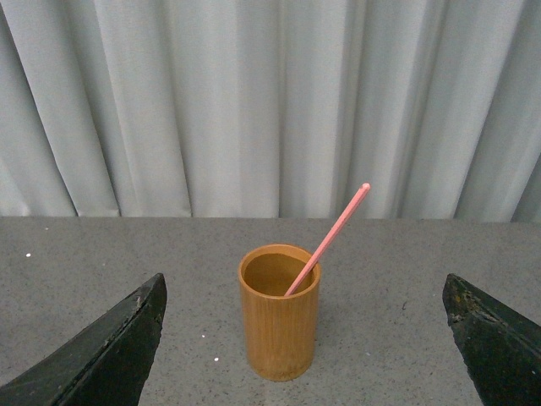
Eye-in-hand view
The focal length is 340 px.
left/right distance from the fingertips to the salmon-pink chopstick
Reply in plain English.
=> Just about 7.7 cm to the right.
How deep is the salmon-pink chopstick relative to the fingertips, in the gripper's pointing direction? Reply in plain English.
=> About 19.6 cm, forward only.
